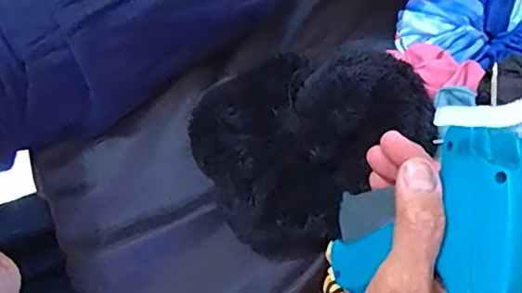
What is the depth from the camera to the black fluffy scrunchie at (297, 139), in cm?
34.2
